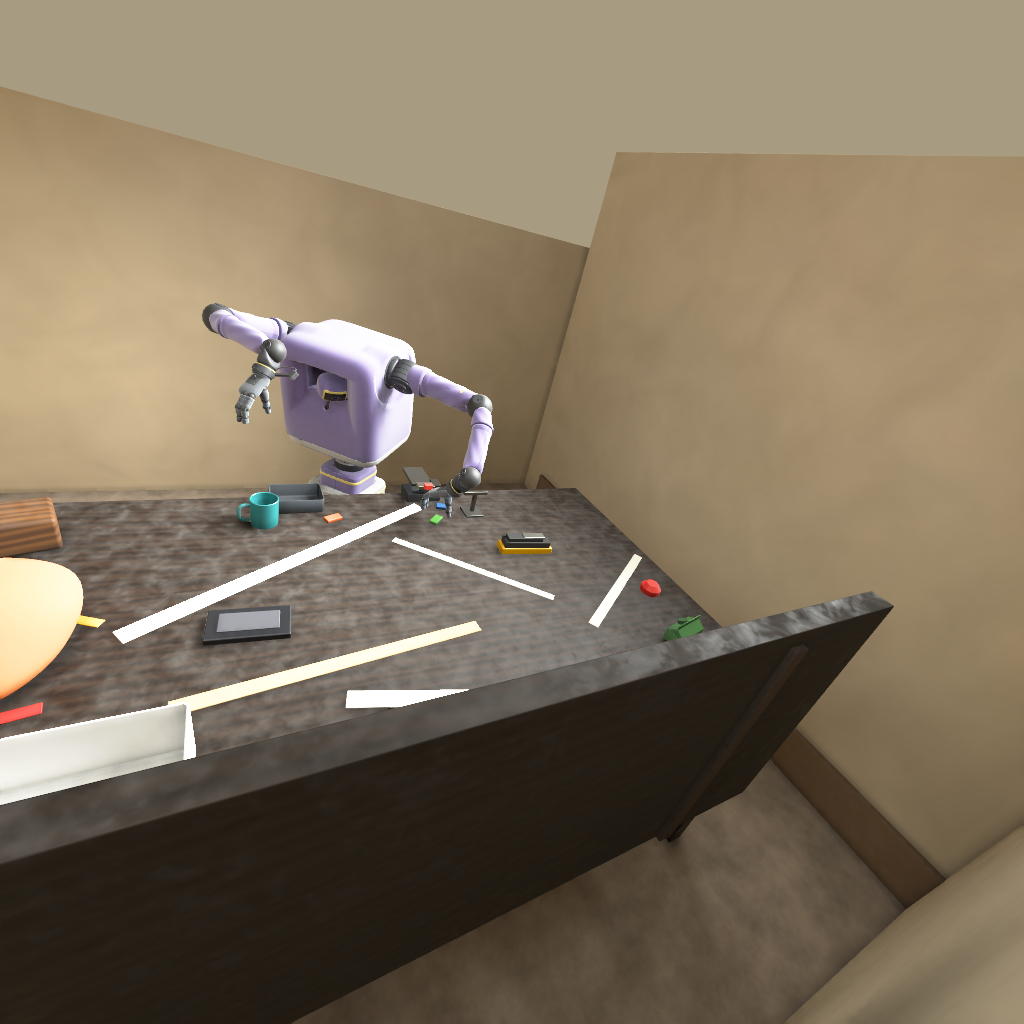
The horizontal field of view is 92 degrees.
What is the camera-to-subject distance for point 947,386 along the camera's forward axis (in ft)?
5.148

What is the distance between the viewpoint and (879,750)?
5.862 ft

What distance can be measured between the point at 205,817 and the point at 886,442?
2110 mm

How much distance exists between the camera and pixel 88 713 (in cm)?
91.4

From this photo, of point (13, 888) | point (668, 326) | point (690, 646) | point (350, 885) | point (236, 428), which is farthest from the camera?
point (236, 428)

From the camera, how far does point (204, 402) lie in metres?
2.611

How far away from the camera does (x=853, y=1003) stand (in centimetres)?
90.2

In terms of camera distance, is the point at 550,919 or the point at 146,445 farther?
the point at 146,445

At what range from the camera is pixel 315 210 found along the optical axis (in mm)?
2373

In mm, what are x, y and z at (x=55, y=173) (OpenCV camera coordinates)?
(-1809, -1342, 1943)

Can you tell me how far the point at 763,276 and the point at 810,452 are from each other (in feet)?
2.579

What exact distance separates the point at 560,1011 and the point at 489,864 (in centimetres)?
107.2

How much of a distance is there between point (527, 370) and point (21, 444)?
2747mm

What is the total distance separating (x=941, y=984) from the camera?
60.9 cm

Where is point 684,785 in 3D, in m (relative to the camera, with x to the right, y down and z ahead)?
(0.297, 0.470, 0.843)

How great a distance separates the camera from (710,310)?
7.619 ft

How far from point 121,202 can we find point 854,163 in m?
2.898

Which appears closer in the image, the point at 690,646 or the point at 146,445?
the point at 690,646

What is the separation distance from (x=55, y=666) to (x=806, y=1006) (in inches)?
79.86

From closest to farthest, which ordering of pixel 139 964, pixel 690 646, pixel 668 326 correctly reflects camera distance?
pixel 139 964 → pixel 690 646 → pixel 668 326

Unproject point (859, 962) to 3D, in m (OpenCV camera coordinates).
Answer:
(0.957, 1.240, 1.350)

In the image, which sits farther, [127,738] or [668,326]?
[668,326]

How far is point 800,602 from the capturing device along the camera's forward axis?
2014mm
